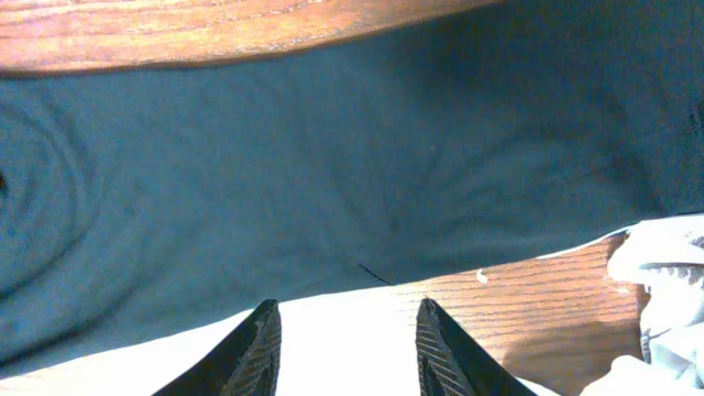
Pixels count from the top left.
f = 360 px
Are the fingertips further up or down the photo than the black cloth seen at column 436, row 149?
Down.
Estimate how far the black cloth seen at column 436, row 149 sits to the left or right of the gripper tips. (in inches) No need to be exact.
Right 2 inches.
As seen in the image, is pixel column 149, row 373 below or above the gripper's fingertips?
Below.
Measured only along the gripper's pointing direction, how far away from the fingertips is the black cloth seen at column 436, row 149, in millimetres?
124 millimetres.
